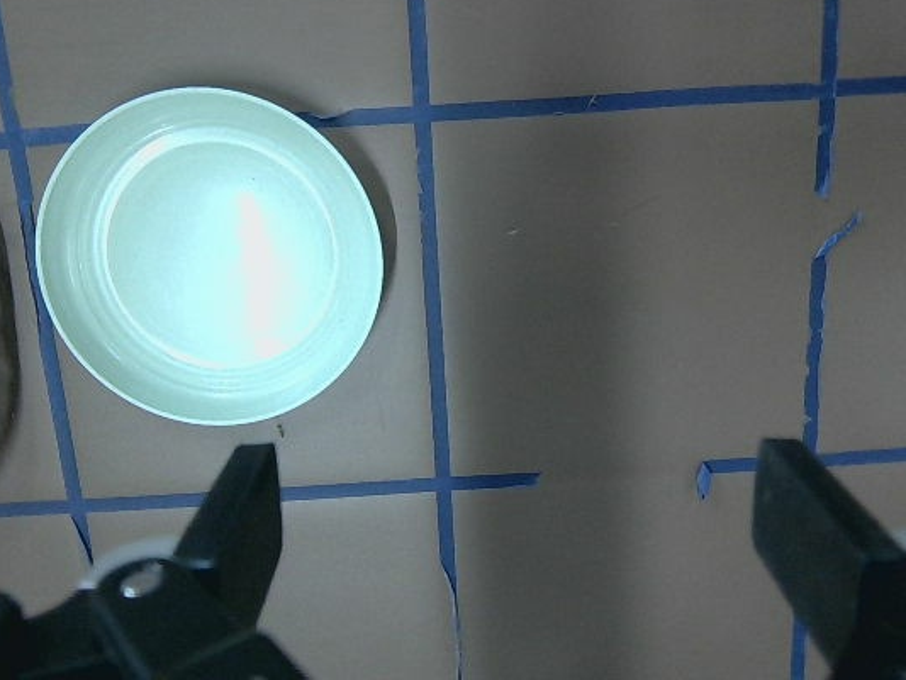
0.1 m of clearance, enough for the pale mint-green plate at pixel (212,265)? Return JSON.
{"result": false}
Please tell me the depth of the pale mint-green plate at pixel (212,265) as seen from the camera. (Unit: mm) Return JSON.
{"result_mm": 476}
